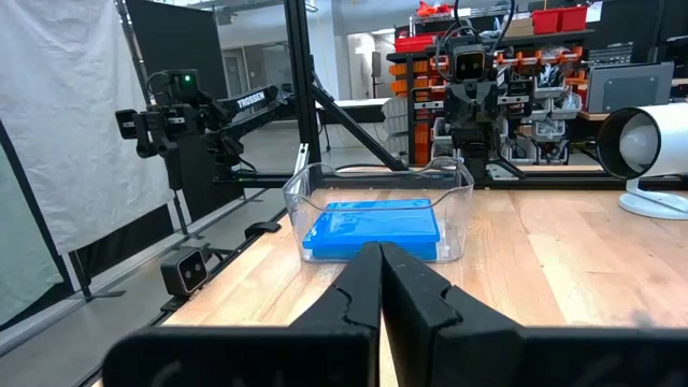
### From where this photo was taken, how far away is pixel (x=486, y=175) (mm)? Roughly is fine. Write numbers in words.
seven hundred eleven millimetres

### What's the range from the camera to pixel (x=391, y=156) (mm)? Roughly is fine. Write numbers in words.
seven hundred sixty-five millimetres

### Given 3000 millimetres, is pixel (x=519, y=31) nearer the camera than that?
yes

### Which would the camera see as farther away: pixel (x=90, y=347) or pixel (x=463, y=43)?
pixel (x=90, y=347)

